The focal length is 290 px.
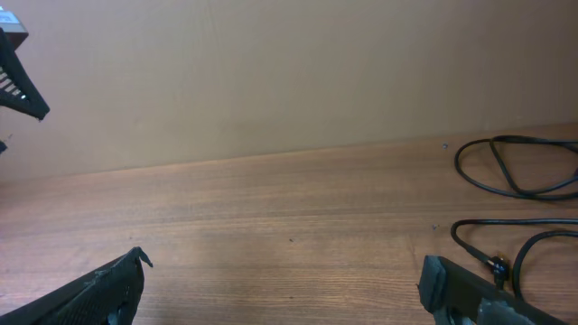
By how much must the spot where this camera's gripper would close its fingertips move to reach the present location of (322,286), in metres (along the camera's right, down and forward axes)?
(0.039, 0.098, 0.216)

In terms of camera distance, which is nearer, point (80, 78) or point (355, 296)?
point (355, 296)

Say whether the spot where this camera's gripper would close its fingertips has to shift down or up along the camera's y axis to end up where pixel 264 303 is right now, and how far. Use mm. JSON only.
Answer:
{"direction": "down", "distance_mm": 113}

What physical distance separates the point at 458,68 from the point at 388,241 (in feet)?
1.22

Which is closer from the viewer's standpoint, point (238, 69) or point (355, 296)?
point (355, 296)

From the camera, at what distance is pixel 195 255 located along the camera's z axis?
0.39 m

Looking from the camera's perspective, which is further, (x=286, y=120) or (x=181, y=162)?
(x=181, y=162)

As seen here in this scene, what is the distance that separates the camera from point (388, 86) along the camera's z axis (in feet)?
1.84

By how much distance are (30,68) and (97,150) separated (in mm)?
219

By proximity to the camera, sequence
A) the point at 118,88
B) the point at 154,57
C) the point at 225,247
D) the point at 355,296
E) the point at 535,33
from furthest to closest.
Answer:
the point at 118,88
the point at 154,57
the point at 535,33
the point at 225,247
the point at 355,296

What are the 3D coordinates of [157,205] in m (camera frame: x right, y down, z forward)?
(-0.235, 0.080, 0.535)

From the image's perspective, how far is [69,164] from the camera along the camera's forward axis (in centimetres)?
75.0

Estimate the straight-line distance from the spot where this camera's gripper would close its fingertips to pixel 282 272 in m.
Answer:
0.26

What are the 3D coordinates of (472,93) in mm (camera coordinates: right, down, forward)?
(351, -129, 546)

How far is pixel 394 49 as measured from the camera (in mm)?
530

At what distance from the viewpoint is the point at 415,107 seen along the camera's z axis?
0.57 meters

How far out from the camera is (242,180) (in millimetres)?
565

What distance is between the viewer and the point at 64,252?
1.480 feet

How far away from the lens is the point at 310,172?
0.54 m

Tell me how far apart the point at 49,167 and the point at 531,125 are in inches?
43.94

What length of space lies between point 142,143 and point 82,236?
267 millimetres

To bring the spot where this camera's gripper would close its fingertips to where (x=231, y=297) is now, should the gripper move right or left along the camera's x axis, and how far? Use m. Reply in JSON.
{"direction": "left", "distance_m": 0.059}

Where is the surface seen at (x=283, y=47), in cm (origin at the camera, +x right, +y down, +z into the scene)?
(-0.5, -21.7, 55.5)

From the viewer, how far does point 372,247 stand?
0.35m

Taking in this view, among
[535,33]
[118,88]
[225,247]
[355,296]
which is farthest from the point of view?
[118,88]

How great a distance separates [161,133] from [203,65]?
0.642 ft

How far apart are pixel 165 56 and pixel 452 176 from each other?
1.883 feet
